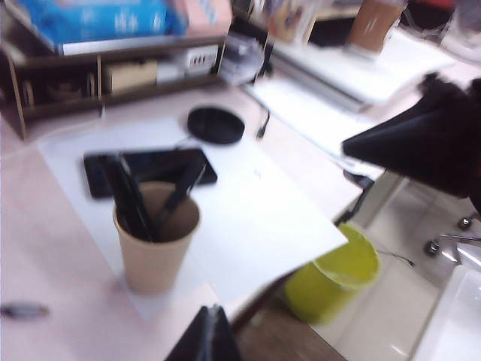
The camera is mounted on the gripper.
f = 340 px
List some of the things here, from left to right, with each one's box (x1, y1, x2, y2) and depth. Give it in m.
gray pen: [0, 302, 49, 319]; 0.298 m
dark wooden desk shelf: [0, 12, 225, 139]; 0.405 m
blue plastic package: [19, 0, 186, 44]; 0.415 m
white paper sheet: [40, 119, 346, 317]; 0.451 m
black smartphone: [83, 148, 217, 199]; 0.480 m
black marker: [98, 155, 160, 242]; 0.298 m
beige paper cup: [113, 182, 201, 294]; 0.308 m
black marker: [154, 156, 206, 229]; 0.310 m
pink box: [170, 0, 232, 36]; 0.551 m
white power strip: [177, 45, 219, 73]; 0.609 m
black round lid: [187, 107, 245, 144]; 0.600 m
clear plastic container: [220, 32, 265, 85]; 0.671 m
yellow-green trash bin: [285, 224, 380, 323]; 1.082 m

